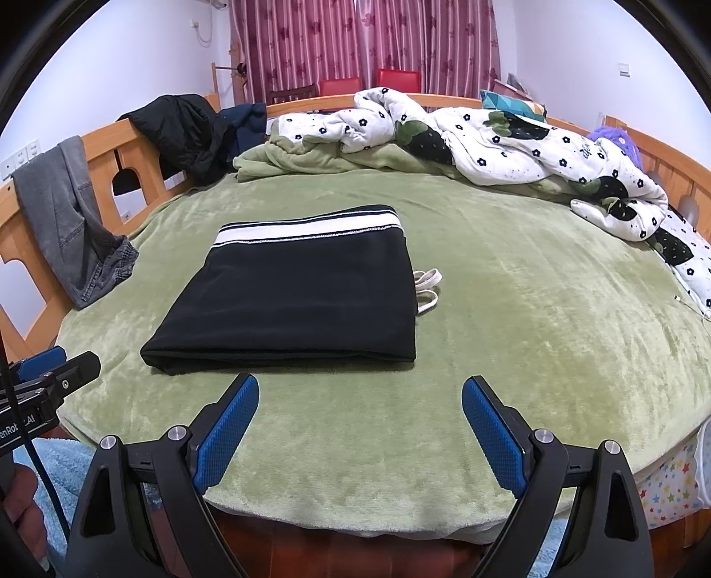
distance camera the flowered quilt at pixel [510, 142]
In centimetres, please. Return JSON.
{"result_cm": 61.9}
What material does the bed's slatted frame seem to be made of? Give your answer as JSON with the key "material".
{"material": "wood"}
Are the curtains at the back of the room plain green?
No, they are pinkish-red with a dark pattern.
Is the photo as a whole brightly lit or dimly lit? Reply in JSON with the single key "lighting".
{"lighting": "brightly lit"}
